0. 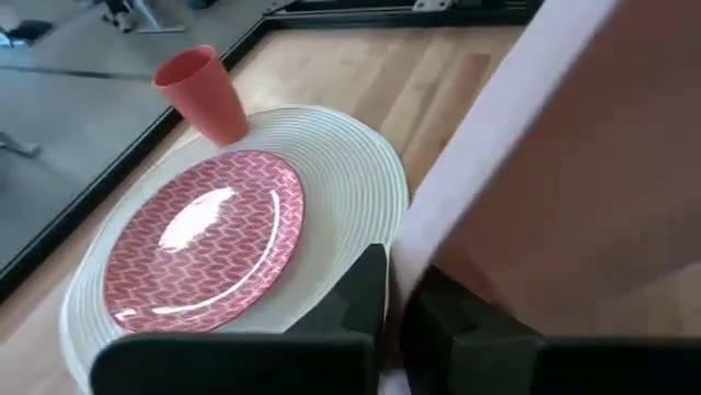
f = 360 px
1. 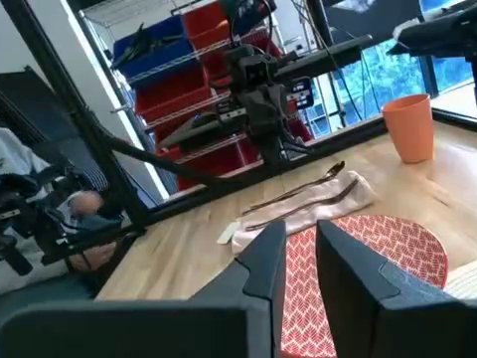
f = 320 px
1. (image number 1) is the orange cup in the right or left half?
Right
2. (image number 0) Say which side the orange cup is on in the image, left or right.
Left
